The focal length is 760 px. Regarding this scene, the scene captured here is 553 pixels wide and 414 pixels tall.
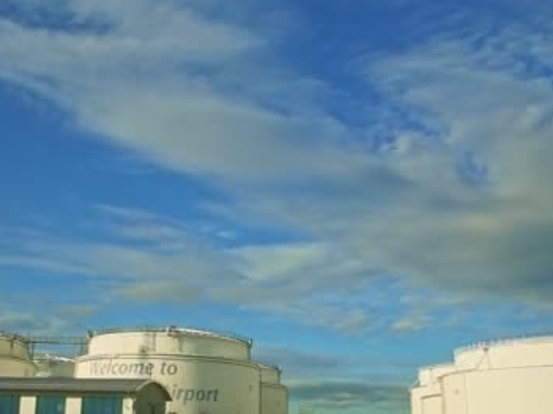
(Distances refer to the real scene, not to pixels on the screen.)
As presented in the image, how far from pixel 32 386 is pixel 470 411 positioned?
40.7 metres

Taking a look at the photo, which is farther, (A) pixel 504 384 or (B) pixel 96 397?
(A) pixel 504 384

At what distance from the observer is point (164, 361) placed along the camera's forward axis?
210 feet

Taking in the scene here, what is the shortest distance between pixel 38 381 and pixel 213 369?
18.7 meters

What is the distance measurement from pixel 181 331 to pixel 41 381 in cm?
1852

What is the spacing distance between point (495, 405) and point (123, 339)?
33.2m

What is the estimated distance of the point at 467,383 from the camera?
71008mm

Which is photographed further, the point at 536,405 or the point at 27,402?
the point at 536,405

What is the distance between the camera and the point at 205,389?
63583 mm

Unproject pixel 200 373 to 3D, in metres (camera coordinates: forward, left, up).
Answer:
(63.90, 6.47, -14.29)

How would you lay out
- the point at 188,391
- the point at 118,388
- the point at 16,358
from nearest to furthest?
the point at 118,388, the point at 188,391, the point at 16,358

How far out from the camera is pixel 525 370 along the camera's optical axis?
66.8 m

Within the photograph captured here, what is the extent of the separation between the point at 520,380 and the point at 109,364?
117 ft

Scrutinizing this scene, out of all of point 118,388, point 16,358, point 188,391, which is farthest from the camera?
point 16,358

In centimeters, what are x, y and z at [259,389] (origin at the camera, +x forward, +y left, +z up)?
(7231, 169, -1759)

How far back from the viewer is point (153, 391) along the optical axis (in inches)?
1994

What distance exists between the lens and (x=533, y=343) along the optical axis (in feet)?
223

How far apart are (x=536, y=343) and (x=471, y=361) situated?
23.3 feet

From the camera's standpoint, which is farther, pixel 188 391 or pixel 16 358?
pixel 16 358

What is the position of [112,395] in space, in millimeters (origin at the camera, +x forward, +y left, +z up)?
(46533, 10294, -11905)

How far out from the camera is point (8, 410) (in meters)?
47.8

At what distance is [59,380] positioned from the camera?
51.2 meters

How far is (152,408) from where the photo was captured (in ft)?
165
